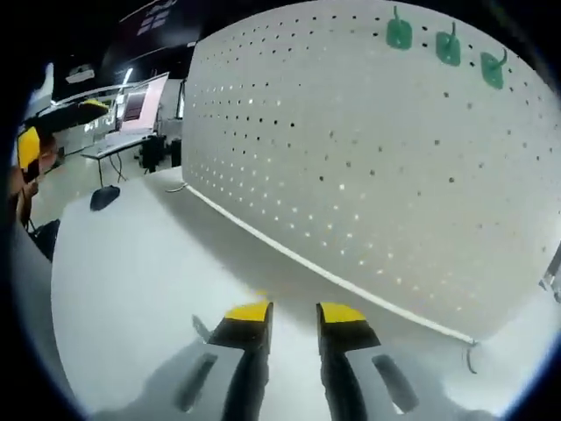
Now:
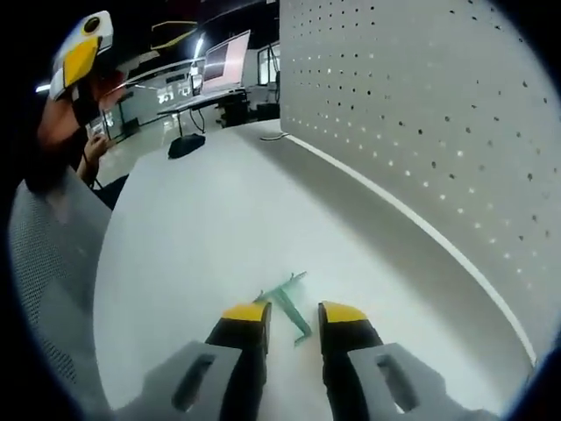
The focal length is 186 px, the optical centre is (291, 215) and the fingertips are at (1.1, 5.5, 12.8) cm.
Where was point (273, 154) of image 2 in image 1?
[174, 208]
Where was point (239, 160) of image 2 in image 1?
[148, 216]
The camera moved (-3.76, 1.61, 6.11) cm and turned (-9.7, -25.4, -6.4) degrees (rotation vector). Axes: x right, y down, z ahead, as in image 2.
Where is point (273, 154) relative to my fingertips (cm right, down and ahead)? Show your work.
In image 1: (174, 208)
Lens distortion: large, but it has little effect on this depth
Without the rotation = (174, 208) rotated by (9.7, 25.4, 6.4) degrees = (270, 172)
Parallax in y = 172 - 154 = 18 px
Pixels from centre = 172 - 215 = -43 px
Depth = (focal length · move down - pixels from centre · move ahead) / parallax = (186 · 1.61 - (-43) · 6.11) / 18 = (299.46 - (-262.73)) / 18 = 562.19 / 18 = 31.2 cm
Right of the camera ≈ -3.0 cm
Down from the camera ≈ -10.5 cm
From the fingertips = (right, down, depth) - fingertips = (-3.0, -10.5, 31.2) - (1.1, 5.5, 12.8) = (-4.1, -16.0, 18.4) cm
Between the fingers? no
